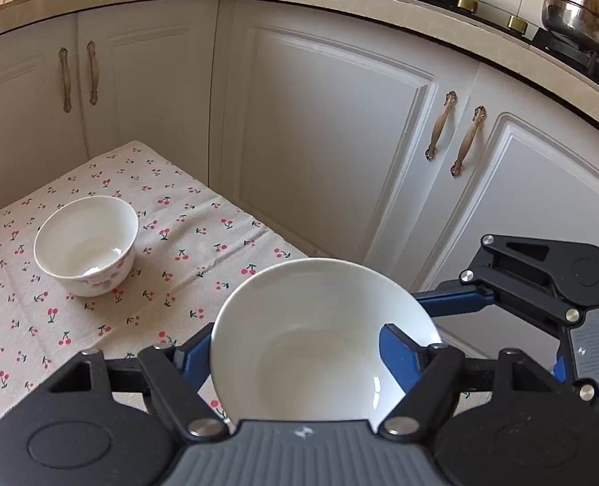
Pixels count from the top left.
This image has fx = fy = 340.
> Which of the two, the small white bowl at (84, 249) or the large white bowl at (308, 343), is further from the camera?
the small white bowl
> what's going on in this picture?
a black and blue gripper is at a white bowl over a cherry-print cloth in a kitchen, with another bowl and white cabinets behind it.
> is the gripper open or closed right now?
open, fingers apart around a bowl
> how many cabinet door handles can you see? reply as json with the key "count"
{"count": 4}
